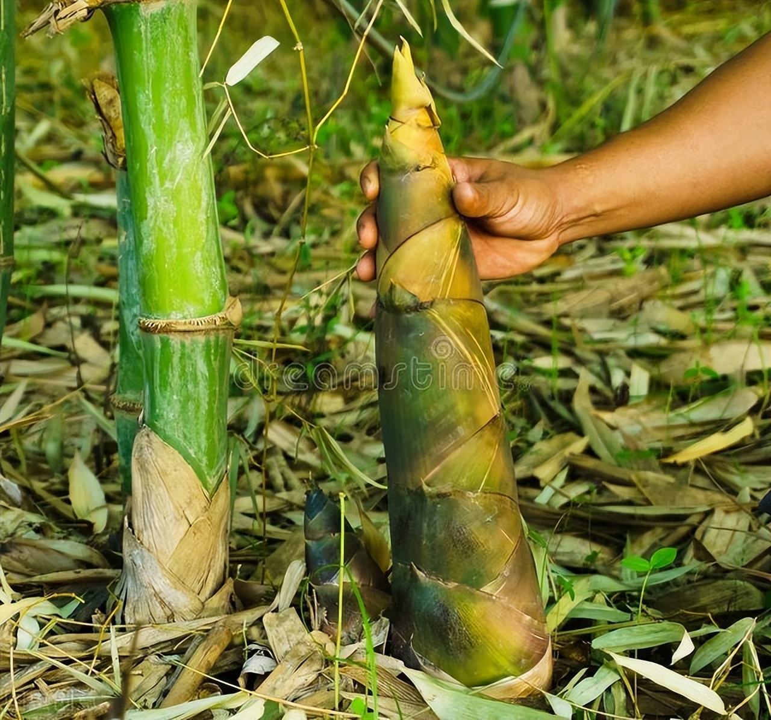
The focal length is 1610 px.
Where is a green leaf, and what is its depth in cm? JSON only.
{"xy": [673, 681], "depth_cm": 86.1}
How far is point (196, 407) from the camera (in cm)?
88.7
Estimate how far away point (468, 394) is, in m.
0.84
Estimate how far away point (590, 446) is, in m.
1.24
